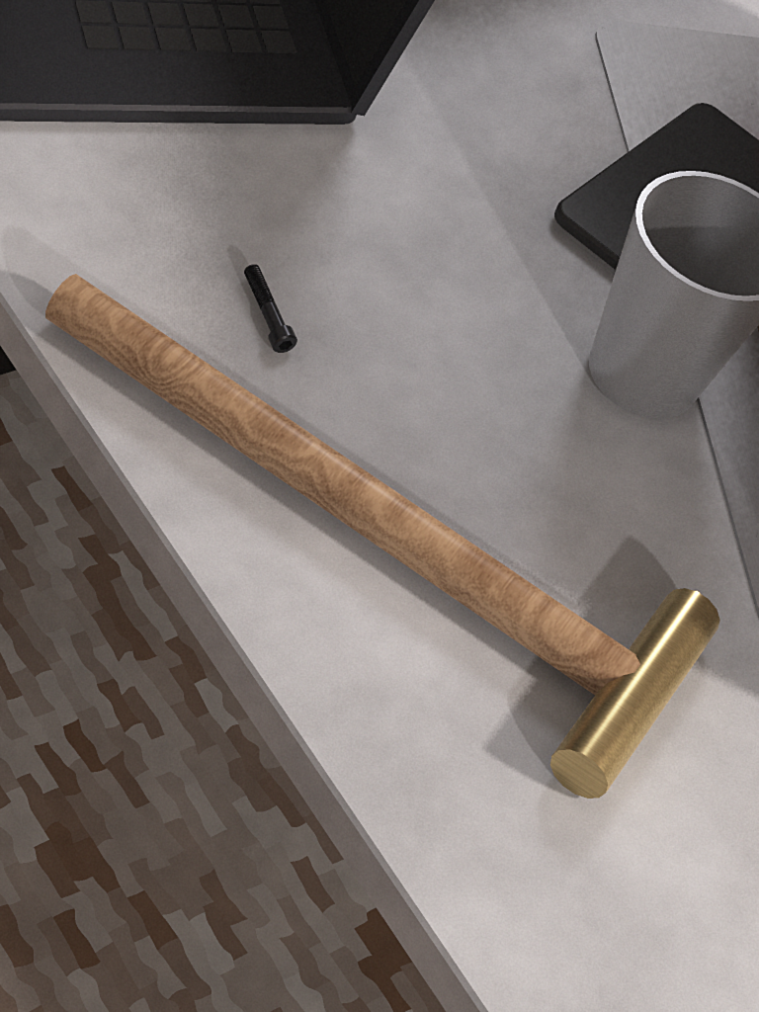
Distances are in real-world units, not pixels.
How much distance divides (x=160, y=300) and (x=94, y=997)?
759 mm

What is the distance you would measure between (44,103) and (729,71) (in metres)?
0.41

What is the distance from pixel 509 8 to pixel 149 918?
782mm

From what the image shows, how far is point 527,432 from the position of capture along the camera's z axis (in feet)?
3.37

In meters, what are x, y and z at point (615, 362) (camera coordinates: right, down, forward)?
(0.112, -0.068, 1.031)

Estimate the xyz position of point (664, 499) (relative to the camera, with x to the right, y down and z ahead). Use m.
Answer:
(0.135, -0.003, 1.023)

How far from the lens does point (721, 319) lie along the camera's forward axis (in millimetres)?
979

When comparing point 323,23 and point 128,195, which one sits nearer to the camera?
point 128,195

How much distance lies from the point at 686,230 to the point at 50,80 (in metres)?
0.32

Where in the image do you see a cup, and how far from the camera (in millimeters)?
(669, 313), 984 millimeters

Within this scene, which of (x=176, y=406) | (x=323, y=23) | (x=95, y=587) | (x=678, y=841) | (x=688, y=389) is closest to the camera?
(x=678, y=841)

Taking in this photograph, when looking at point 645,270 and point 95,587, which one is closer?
point 645,270

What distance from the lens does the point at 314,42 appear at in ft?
3.73

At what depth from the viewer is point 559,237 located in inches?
43.85

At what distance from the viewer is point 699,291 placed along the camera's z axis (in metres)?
0.96

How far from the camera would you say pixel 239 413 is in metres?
0.95

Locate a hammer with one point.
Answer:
(420, 543)

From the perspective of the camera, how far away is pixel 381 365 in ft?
3.37

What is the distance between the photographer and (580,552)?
0.99 m
